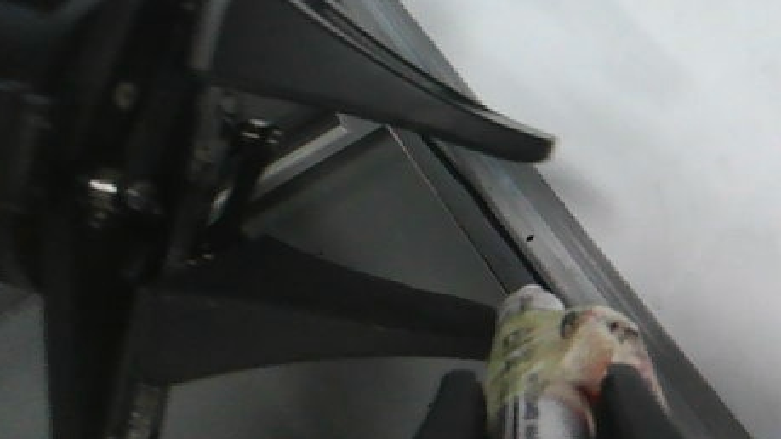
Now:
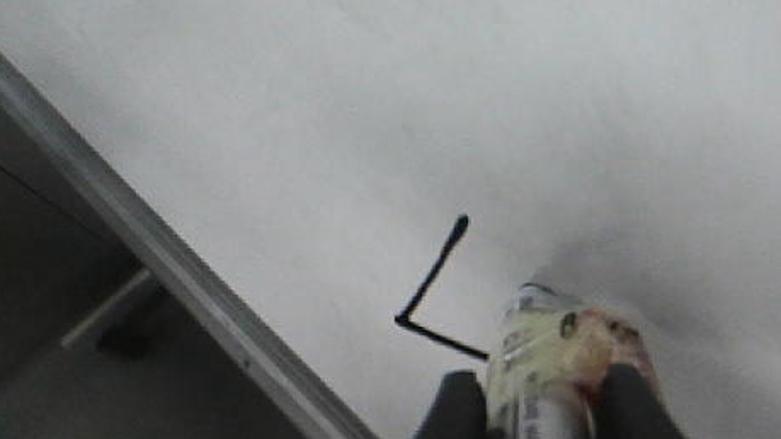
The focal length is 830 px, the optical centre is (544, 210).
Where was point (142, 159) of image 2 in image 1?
[447, 9]
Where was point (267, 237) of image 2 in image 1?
[587, 105]
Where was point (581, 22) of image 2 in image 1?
out of view
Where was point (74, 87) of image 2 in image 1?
out of view
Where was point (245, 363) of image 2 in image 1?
[527, 233]
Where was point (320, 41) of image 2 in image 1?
out of view
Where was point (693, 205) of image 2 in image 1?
out of view
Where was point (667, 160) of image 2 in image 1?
out of view
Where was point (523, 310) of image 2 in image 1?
moved
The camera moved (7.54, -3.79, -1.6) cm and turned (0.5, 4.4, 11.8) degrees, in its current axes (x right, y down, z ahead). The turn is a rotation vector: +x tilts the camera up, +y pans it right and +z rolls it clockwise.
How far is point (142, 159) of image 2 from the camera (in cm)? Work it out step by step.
Same point in image 1: (447, 9)
Lens distortion: small
Corrected for the turn = (447, 9) rotated by (-0.5, -4.4, -11.8) degrees = (343, 45)
Parallax in x = 343 − 142 = 201 px
Pixels from centre = 343 − 544 = -201 px
Depth = (focal length × move right − pixels from centre × move ahead) ÷ parallax = (830 × 7.54 − (-201) × (-1.6)) ÷ 201 = (6258.2 − 321.6) ÷ 201 = 5936.6 ÷ 201 = 29.5 cm
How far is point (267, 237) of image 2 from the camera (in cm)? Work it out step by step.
Same point in image 1: (587, 105)
Lens distortion: small
Corrected for the turn = (587, 105) rotated by (-0.5, -4.4, -11.8) degrees = (502, 112)
Parallax in x = 502 − 267 = 235 px
Pixels from centre = 502 − 544 = -42 px
Depth = (focal length × move right − pixels from centre × move ahead) ÷ parallax = (830 × 7.54 − (-42) × (-1.6)) ÷ 235 = (6258.2 − 67.2) ÷ 235 = 6191 ÷ 235 = 26.3 cm
